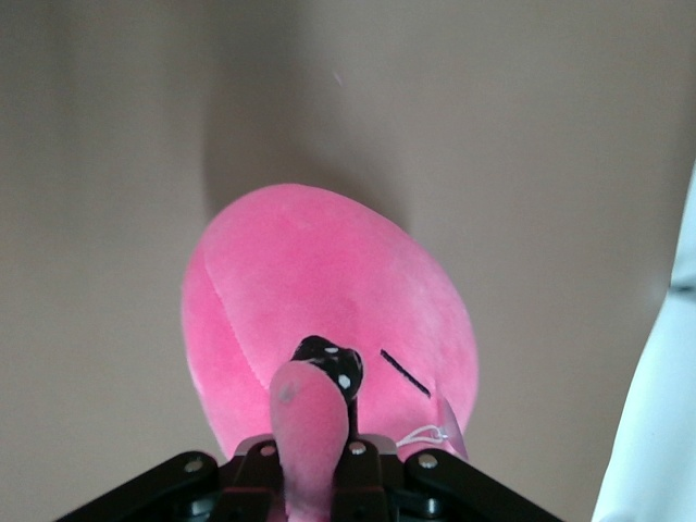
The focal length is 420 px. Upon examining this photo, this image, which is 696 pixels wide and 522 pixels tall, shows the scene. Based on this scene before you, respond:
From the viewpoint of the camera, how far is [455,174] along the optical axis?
382 millimetres

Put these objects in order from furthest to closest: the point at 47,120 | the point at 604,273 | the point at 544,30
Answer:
the point at 604,273
the point at 544,30
the point at 47,120

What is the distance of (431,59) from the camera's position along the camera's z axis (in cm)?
35.3

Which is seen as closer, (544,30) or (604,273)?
(544,30)

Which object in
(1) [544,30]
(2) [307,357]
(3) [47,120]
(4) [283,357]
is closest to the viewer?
(2) [307,357]

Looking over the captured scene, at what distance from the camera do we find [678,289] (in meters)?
0.435

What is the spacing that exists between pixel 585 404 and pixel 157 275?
46.7 centimetres

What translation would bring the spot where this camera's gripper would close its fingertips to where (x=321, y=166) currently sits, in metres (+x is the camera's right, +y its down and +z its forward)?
(-0.015, -0.143, 0.204)

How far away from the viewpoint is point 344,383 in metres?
0.140

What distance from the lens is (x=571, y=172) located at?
392 millimetres

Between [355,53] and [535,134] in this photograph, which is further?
[535,134]

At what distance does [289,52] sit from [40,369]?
36.4 centimetres

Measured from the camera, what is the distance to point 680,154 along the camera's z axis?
0.397 meters

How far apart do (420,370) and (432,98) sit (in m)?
0.246

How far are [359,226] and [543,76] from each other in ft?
0.687

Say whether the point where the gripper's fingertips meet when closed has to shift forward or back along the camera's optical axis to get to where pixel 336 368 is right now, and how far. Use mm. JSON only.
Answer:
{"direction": "back", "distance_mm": 21}

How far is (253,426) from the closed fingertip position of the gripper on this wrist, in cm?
4.4

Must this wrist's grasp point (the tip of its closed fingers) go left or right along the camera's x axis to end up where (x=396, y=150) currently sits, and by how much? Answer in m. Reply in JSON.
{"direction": "right", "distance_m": 0.051}

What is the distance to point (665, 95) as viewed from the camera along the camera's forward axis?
0.381m

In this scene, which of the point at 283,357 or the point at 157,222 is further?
the point at 157,222

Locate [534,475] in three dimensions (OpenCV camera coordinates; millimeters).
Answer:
(213, 247, 484)

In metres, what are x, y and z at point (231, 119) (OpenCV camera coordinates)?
(-0.100, -0.120, 0.349)

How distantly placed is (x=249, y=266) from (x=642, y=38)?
15.30 inches

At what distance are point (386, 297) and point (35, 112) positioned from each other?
1.031ft

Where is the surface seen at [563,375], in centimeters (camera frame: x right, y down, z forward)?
(23.1, 12.2, 45.2)

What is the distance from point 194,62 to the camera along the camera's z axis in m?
0.335

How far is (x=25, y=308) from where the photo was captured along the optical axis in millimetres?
371
